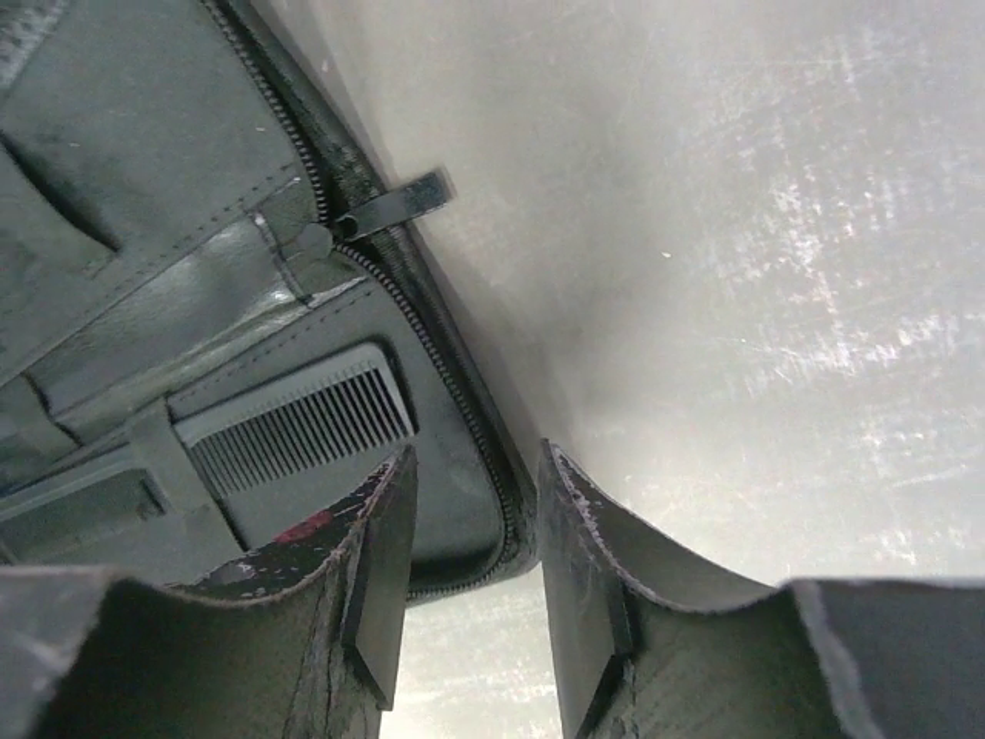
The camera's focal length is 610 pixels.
Operator: How far must the arm move sideways so the gripper is aligned with the zip located at column 234, row 37? (Unit: cm)
Robot: left: 6
Operator: Tell me whether the jaws would still fall short of the zip located at column 234, row 37 once pushed 3 centimeters along their axis. (yes/no)
Robot: yes
